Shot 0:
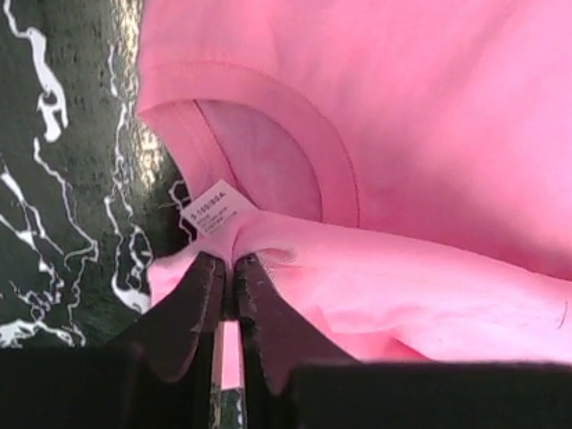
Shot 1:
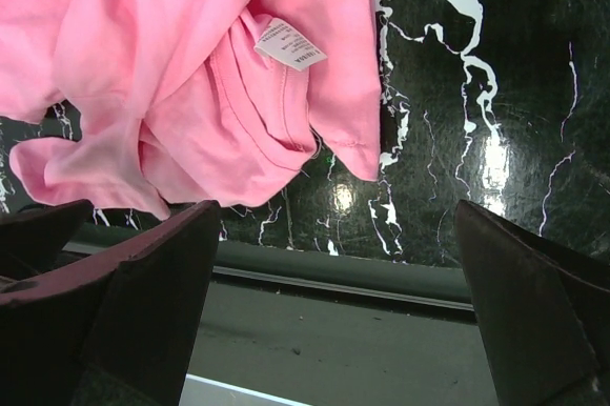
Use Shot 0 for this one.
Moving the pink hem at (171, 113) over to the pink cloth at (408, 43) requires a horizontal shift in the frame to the right.
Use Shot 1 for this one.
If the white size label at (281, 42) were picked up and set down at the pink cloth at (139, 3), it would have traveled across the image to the left.
